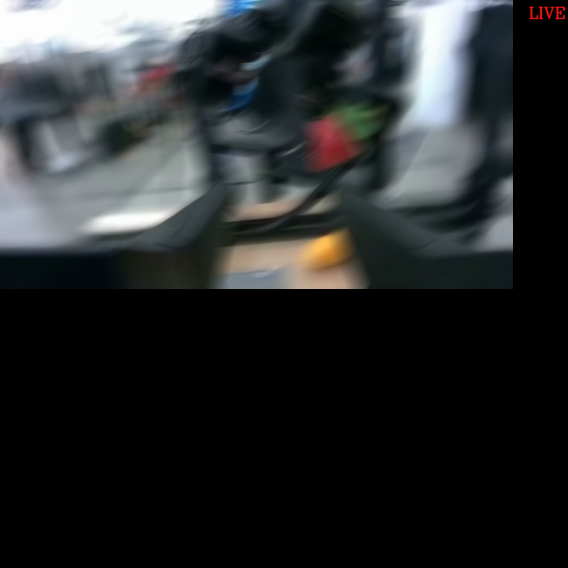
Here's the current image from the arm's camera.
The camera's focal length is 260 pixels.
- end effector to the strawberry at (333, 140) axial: 5.7cm.
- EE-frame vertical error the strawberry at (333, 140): 0.4cm up.
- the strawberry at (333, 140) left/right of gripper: Right.
